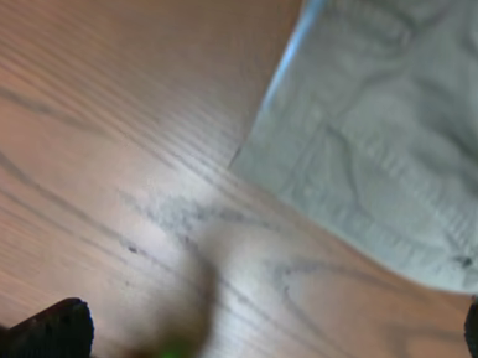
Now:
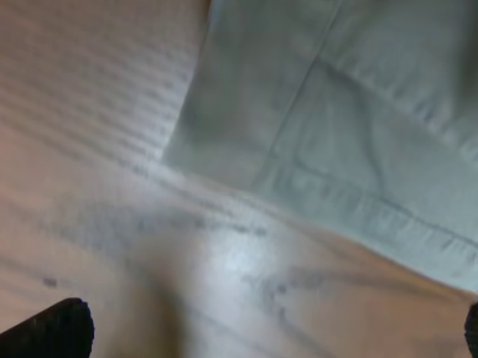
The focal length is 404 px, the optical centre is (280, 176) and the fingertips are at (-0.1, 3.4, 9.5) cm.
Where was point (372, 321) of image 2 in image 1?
[348, 303]
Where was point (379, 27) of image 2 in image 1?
[359, 108]
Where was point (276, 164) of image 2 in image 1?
[294, 180]
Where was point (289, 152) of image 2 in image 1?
[302, 174]
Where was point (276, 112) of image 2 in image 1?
[297, 148]
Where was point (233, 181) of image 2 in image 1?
[266, 189]
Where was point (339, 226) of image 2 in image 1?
[329, 224]
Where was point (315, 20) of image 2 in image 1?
[324, 101]
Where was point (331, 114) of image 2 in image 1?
[328, 153]
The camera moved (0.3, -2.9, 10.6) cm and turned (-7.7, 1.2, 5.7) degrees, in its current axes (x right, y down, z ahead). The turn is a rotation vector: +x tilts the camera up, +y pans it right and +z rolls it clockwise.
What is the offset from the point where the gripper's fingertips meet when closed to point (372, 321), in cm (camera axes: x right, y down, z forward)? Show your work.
Match in image 1: (348, 303)
Lens distortion: small
Without the rotation = (348, 303) rotated by (7.7, -1.2, -5.7) degrees = (347, 239)
Shift in y = 239 - 321 = -82 px
Pixels from centre = 239 - 176 = 63 px
Depth = (focal length × move down - pixels from centre × move ahead) / shift = (404 × (-2.9) - 63 × 10.6) / (-82) = (-1171.6 - 667.8) / (-82) = -1839.4 / (-82) = 22.4 cm
Right of the camera = (x - centre x) × depth / focal length = (372 - 280) × 22.4 / 404 = 5.1 cm
Down from the camera = (y - centre y) × depth / focal length = (321 - 176) × 22.4 / 404 = 8.0 cm
From the fingertips = (right, down, depth) - fingertips = (5.1, 8.0, 22.4) - (-0.1, 3.4, 9.5) = (5.2, 4.6, 12.9) cm
Between the fingers? no
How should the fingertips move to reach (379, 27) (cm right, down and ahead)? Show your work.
Match in image 1: (359, 108)
Lens distortion: small, but there's too little parallax to triangulate reliably
Estimated depth ≈ 13.3 cm
Right of the camera = (x - centre x) × depth / focal length = (379 - 280) × 13.3 / 404 = 3.3 cm
Down from the camera = (y - centre y) × depth / focal length = (27 - 176) × 13.3 / 404 = -4.9 cm
From the fingertips = (right, down, depth) - fingertips = (3.3, -4.9, 13.3) - (-0.1, 3.4, 9.5) = (3.4, -8.3, 3.8) cm
Between the fingers? no
